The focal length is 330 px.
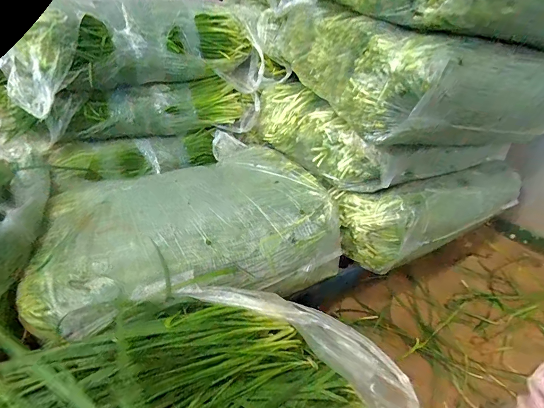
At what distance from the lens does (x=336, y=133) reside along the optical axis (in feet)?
2.543

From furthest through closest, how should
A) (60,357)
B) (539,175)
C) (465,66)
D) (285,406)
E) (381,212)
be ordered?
(539,175) > (381,212) > (465,66) > (285,406) > (60,357)

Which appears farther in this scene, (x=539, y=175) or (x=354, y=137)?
(x=539, y=175)

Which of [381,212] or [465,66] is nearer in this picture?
[465,66]

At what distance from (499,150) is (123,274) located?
0.970 m

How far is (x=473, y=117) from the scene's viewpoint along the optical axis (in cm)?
65.7

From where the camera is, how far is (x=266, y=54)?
3.090 feet

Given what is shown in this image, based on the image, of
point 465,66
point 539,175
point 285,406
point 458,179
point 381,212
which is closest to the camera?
point 285,406

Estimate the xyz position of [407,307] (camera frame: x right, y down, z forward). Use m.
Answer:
(0.357, 0.273, 0.873)

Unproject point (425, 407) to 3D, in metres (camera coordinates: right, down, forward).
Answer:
(0.320, 0.423, 0.689)

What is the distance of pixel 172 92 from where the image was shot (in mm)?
956

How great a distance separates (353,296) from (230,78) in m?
0.712

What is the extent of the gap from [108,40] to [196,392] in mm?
816

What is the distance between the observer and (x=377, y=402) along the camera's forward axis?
0.430 m

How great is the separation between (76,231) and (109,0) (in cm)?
64.3

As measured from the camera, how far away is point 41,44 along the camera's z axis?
0.745 m

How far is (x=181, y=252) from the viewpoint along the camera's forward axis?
1.938 ft

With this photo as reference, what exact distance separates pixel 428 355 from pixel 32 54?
1131 mm

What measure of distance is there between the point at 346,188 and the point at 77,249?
0.572m

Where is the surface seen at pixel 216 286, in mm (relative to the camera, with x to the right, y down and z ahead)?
(-97, 144, 580)

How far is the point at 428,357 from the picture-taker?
760 millimetres

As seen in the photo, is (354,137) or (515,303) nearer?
(354,137)

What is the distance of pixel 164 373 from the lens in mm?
471
